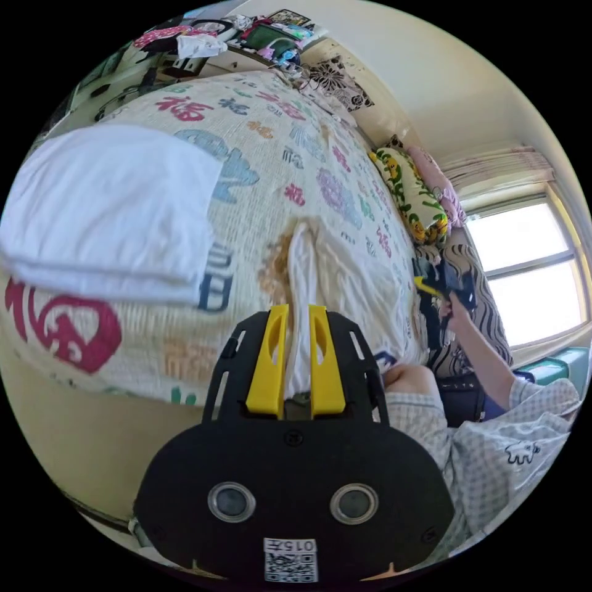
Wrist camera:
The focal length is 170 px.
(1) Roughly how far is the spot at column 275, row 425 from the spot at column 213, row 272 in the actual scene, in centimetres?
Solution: 16.4
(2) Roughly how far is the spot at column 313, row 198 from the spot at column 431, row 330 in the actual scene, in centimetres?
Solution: 82.7
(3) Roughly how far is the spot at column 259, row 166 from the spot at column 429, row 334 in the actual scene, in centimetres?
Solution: 97.6
